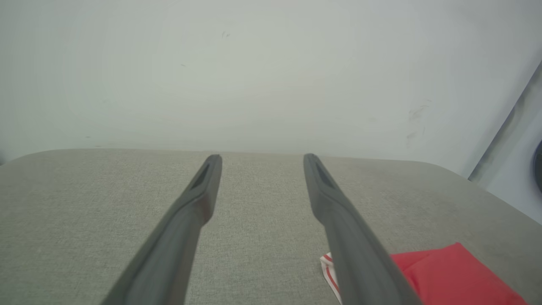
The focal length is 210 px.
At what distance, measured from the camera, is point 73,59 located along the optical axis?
1.639ft

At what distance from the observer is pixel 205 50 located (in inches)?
21.77

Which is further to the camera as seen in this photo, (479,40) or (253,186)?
(479,40)

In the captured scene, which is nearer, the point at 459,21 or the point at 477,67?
the point at 459,21

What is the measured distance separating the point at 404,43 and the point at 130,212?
0.845 metres

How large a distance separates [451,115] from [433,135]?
4.06 inches

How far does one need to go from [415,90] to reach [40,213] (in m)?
1.008

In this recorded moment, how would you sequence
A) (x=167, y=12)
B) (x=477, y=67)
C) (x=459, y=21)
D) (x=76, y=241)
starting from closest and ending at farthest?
(x=76, y=241), (x=167, y=12), (x=459, y=21), (x=477, y=67)

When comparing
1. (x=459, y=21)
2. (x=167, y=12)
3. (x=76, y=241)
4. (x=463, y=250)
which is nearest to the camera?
(x=76, y=241)

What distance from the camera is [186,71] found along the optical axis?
0.566 m

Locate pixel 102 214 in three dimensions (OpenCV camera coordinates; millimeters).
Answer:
(-219, 90, 261)

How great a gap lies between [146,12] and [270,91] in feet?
1.218

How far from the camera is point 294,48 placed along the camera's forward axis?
0.598 meters

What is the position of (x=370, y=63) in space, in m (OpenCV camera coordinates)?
(0.323, -0.264, 0.669)

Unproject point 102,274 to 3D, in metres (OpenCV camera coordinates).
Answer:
(-0.169, 0.130, 0.198)

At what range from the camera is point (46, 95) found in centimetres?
52.2

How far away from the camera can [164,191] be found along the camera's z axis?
0.319 metres

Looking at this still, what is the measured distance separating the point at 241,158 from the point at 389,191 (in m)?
0.316

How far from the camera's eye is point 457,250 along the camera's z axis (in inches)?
11.21

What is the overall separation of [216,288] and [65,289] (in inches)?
5.52

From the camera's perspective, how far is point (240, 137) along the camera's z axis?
681mm

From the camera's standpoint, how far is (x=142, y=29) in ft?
1.651

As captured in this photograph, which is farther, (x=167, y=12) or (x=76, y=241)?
(x=167, y=12)
